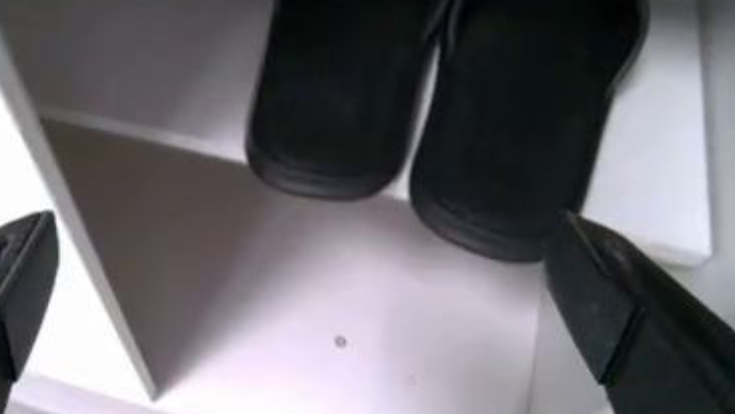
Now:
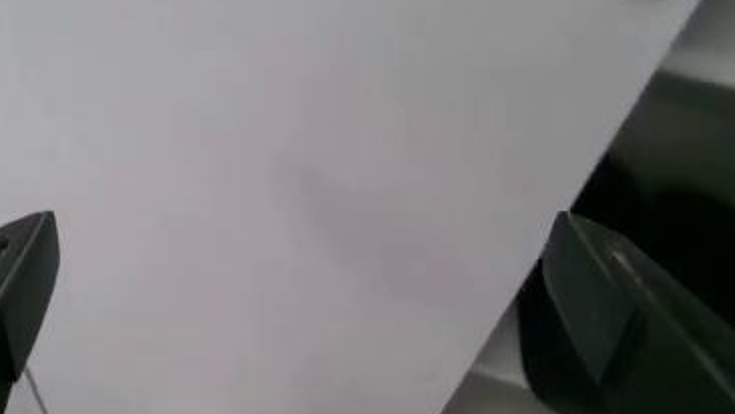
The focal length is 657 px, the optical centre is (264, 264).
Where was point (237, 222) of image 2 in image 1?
out of view
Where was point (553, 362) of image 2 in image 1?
[282, 124]
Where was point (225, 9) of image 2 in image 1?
out of view
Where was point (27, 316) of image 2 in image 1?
on the gripper
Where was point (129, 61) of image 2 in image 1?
out of view
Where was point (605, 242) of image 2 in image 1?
on the gripper
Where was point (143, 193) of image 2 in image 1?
out of view
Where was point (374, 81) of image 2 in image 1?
out of view
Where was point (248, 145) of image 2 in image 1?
out of view
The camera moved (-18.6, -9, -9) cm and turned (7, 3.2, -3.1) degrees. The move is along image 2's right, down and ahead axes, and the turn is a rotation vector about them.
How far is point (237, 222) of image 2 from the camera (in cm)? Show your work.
In image 1: out of view, so can't triangulate
Depth: about 28.5 cm
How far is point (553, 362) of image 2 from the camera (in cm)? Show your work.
In image 1: (282, 124)
Lens distortion: small
Corrected for the turn = (282, 124) rotated by (-7, -3.2, 3.1) degrees = (251, 206)
Shift in x = 251 - 553 = -302 px
Pixels from centre = 251 - 264 = -13 px
Depth = (focal length * move right - pixels from centre * move ahead) / shift = (657 * (-18.6) - (-13) * (-9)) / (-302) = (-12220.2 - 117) / (-302) = -12337.2 / (-302) = 40.9 cm
